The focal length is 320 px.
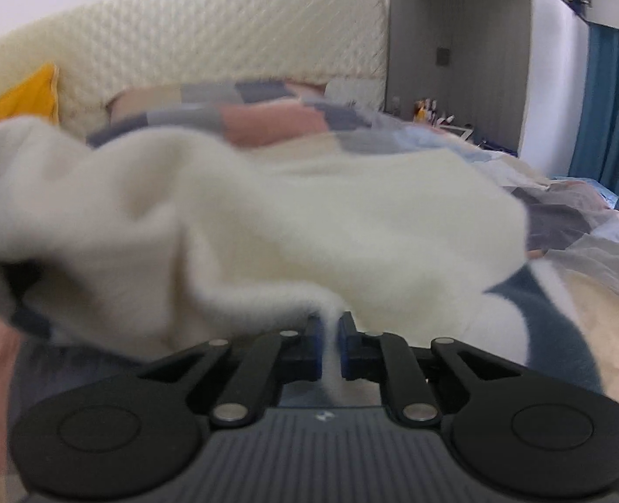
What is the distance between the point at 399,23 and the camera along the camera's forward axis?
1034mm

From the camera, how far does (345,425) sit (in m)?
0.055

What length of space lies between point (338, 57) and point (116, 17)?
0.774 meters

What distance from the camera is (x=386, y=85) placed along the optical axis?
1.147m

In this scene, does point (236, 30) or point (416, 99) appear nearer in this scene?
point (236, 30)

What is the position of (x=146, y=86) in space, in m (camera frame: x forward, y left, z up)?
(0.794, 0.498, 0.487)

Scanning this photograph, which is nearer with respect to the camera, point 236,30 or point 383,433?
point 383,433

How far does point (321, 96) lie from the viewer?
0.985 meters

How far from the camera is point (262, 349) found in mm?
85

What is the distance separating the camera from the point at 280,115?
698 mm

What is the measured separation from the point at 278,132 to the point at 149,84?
49.1 cm

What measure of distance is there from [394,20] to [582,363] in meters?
1.330

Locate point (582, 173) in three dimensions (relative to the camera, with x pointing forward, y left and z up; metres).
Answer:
(1.283, -1.504, 0.423)

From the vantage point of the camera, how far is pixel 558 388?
53mm

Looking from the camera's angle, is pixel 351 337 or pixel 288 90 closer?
pixel 351 337

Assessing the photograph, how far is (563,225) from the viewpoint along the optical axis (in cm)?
35.0

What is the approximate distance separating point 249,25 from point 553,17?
1.243m
